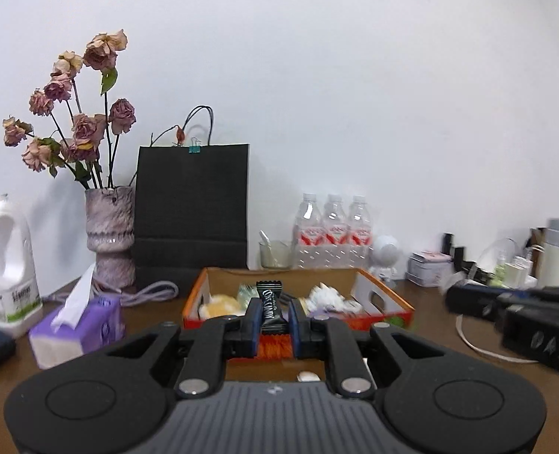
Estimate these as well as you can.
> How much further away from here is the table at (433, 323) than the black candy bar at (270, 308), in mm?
about 320mm
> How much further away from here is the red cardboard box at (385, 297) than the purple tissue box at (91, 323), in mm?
about 175mm
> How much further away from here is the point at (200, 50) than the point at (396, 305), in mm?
about 198mm
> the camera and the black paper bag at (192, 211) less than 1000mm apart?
yes
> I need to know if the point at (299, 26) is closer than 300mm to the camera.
no
